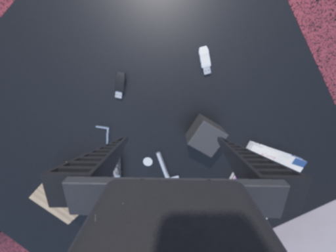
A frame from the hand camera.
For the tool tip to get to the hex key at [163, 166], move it 2 cm to the left, 13 cm down and 16 cm forward.
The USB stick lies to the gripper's right.
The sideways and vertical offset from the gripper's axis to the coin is 5 cm to the left and 12 cm down.
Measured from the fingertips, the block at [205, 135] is 13 cm away.
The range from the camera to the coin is 36 cm.
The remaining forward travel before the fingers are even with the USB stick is 15 cm.
